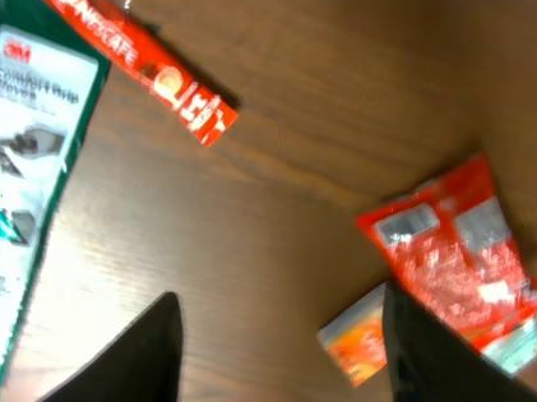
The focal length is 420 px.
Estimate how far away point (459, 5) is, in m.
0.316
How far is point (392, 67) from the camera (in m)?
0.316
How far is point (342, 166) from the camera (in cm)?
32.6
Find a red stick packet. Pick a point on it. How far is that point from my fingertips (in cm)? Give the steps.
Where the fingertips would meet: pixel (272, 322), depth ≈ 9.5 cm
Red stick packet: pixel (100, 21), depth ≈ 26.8 cm
Forward = object depth - fingertip depth = 26.8 - 9.5 = 17.3 cm
Right of the fingertips ≈ -11.2 cm
Down from the fingertips ≈ -13.2 cm
Straight-line distance = √(forward² + right² + down²) = √(17.3² + (-11.2)² + (-13.2)²) = 24.5 cm
